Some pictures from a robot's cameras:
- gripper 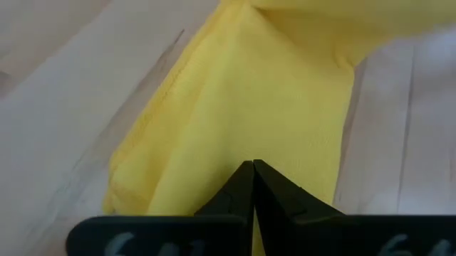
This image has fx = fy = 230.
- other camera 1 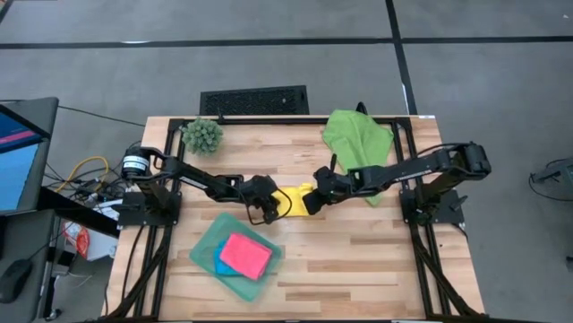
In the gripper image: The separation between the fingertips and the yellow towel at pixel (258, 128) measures 2.8 cm.
